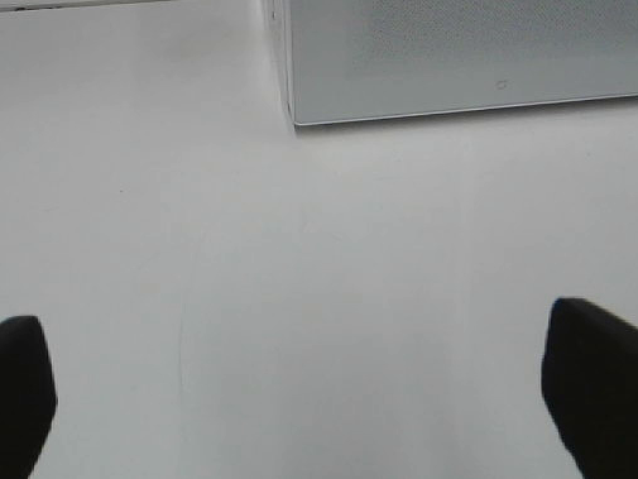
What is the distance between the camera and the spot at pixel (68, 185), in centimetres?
Its depth is about 51.6 centimetres.
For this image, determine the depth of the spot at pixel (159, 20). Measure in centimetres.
The spot at pixel (159, 20) sits about 67.7 centimetres away.
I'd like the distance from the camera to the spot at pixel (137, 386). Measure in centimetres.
The camera is 39.8 centimetres from the spot at pixel (137, 386).
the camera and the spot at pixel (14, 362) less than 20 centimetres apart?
Yes.
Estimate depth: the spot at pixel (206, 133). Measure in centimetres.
Somewhere near 55.4 centimetres.
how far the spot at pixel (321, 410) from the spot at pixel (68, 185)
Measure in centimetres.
About 28.9 centimetres.
